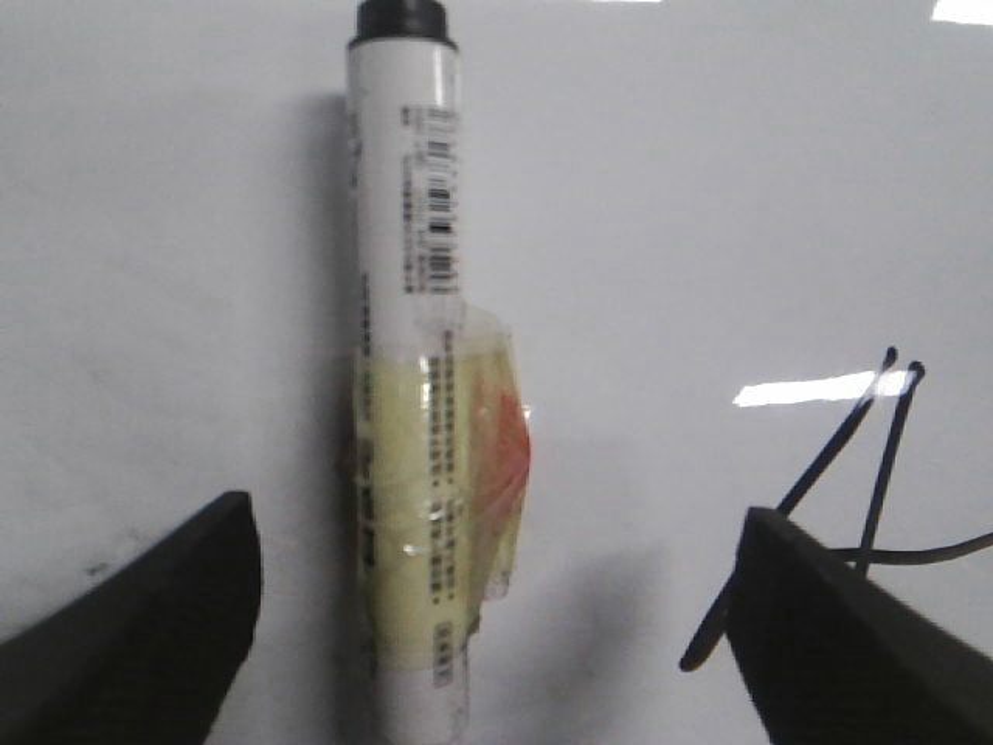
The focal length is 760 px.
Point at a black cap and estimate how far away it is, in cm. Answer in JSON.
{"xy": [374, 27], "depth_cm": 9.8}
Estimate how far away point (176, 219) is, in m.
0.10
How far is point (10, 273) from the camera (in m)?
0.10
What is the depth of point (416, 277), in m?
0.10
